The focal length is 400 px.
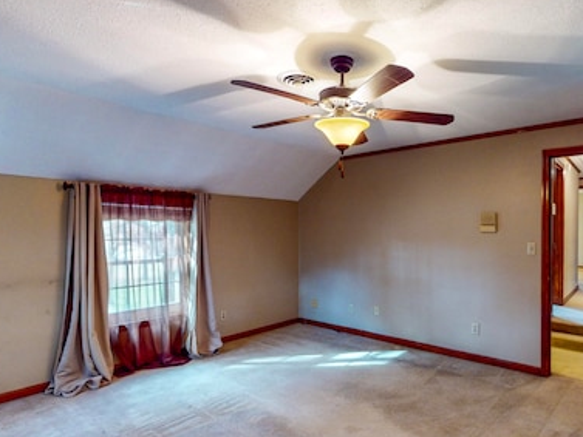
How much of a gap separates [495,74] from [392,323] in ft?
10.2

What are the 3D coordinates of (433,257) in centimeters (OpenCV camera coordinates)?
(159, 43, 421)

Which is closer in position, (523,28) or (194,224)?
(523,28)

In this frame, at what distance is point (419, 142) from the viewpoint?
13.9 feet

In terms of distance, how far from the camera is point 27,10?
6.37 feet

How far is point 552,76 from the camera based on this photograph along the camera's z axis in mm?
2321

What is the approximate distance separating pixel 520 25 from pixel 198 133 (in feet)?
9.46

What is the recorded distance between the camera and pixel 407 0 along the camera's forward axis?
1.65m

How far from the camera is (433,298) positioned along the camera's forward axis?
4.20 m

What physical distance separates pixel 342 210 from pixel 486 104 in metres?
2.55

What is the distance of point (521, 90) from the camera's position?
8.48 feet

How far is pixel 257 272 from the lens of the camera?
17.5ft

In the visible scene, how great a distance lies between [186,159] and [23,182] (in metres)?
1.31

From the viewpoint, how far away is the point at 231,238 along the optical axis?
5.11 m

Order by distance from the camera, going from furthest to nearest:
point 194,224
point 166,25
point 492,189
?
point 194,224 > point 492,189 > point 166,25

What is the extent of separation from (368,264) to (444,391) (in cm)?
196

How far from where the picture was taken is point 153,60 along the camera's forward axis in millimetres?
2438

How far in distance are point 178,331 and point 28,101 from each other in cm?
259

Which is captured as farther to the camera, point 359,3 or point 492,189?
point 492,189

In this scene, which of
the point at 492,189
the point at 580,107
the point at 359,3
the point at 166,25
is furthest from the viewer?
the point at 492,189

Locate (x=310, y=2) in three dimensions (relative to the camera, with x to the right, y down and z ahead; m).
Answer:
(0.09, -0.90, 1.72)

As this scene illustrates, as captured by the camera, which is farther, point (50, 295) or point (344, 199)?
point (344, 199)

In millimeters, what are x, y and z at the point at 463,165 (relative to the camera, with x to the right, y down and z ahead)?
(1798, -543, 3964)
